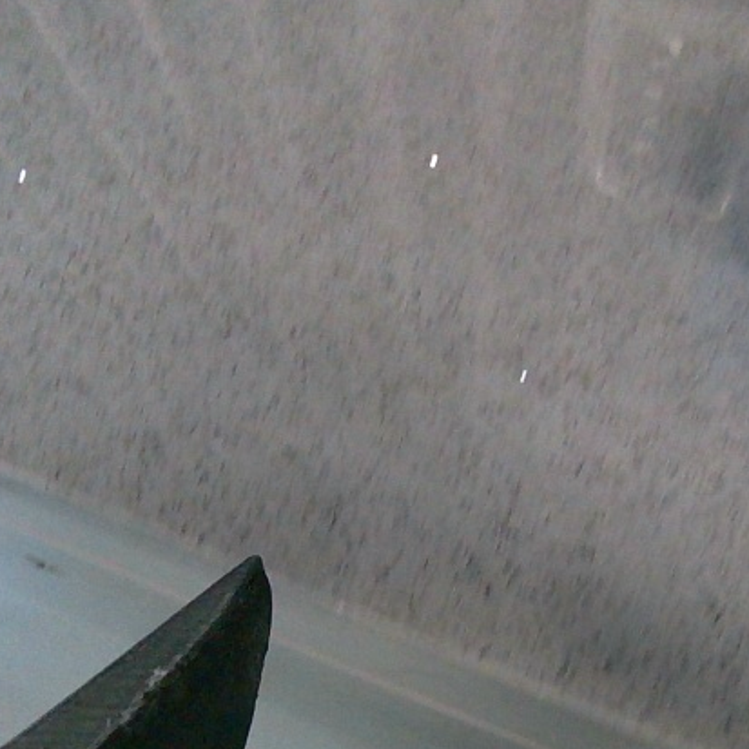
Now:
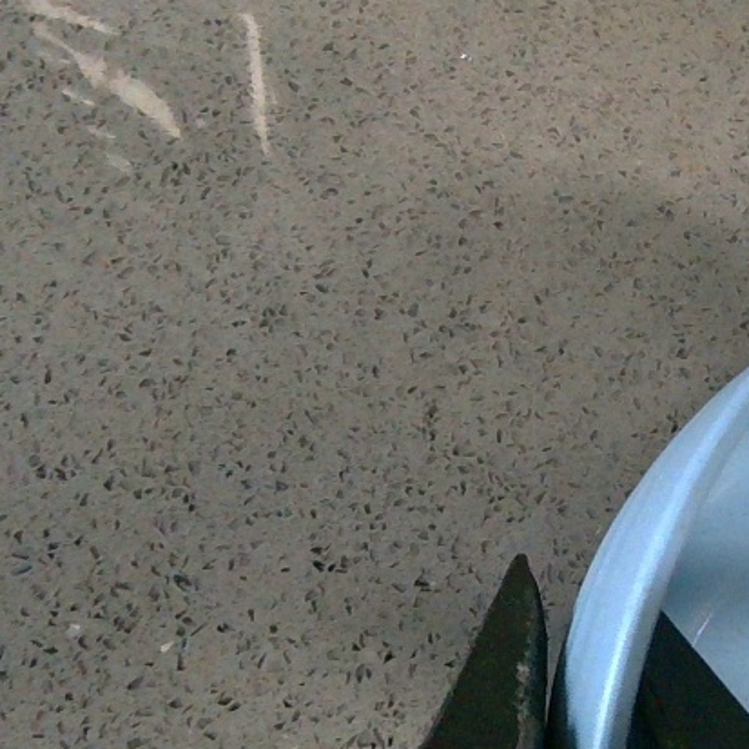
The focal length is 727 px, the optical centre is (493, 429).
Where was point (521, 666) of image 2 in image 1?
on the gripper
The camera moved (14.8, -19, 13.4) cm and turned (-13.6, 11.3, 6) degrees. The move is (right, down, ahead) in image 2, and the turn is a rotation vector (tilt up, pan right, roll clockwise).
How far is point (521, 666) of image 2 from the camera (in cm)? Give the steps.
Same point in image 1: it moves with the camera, so can't triangulate
Estimated depth ≈ 7.4 cm
